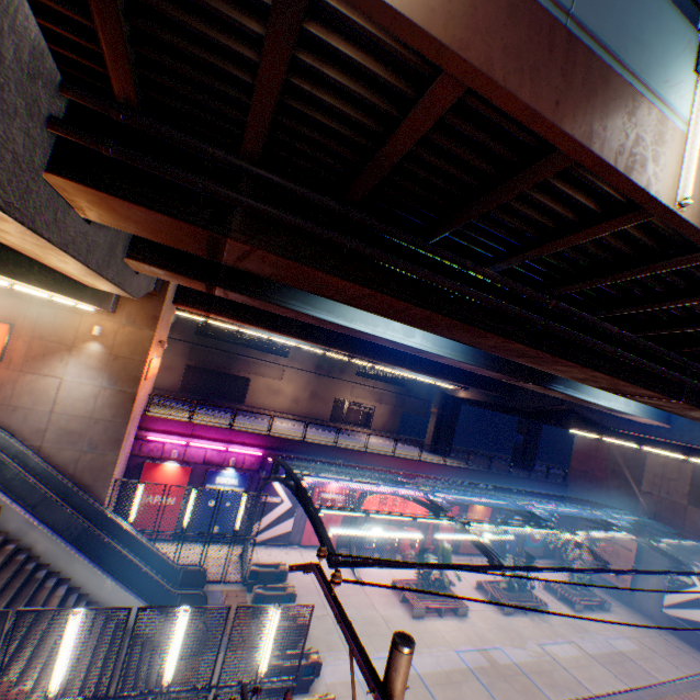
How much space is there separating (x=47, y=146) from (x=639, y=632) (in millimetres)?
37879

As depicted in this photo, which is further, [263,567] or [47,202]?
[263,567]

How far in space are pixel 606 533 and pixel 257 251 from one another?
25.2 meters

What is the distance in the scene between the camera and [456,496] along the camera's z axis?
2053 centimetres

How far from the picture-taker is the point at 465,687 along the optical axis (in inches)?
616

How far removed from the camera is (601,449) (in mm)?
32543

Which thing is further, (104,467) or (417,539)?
(417,539)

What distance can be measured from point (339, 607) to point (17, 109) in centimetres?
671

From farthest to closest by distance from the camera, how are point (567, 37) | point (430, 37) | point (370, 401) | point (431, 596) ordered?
point (370, 401) → point (431, 596) → point (567, 37) → point (430, 37)

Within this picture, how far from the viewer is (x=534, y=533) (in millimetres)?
32782

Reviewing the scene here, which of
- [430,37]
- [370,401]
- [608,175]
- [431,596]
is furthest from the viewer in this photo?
[370,401]

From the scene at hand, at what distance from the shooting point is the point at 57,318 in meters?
15.5

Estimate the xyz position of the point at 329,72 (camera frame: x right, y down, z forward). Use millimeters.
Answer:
(-247, -3329, 4225)

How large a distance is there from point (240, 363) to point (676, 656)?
43.5 m

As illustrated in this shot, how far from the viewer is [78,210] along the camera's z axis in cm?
639

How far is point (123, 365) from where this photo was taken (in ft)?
54.2

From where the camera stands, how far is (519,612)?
2284 centimetres

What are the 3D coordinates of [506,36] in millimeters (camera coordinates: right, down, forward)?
(1613, -3235, 3633)

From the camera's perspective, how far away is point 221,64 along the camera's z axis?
14.5 ft

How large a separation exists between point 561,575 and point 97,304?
38988mm

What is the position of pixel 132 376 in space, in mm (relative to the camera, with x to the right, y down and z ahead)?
(-10345, 1288, 16647)

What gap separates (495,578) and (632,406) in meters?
16.9

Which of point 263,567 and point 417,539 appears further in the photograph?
point 417,539
